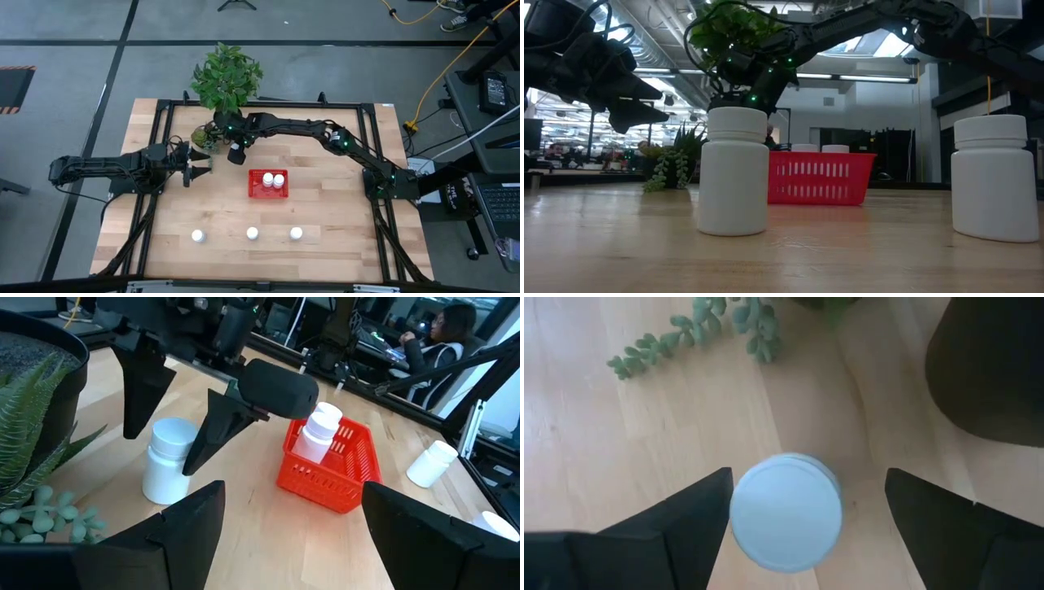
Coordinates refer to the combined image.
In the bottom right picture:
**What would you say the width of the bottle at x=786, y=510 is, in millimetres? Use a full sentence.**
A gripper closing on the bottle at x=786, y=510 needs an opening of about 30 mm.

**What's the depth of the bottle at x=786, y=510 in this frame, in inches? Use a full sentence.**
Along the camera's viewing axis, the bottle at x=786, y=510 is 2.7 in out.

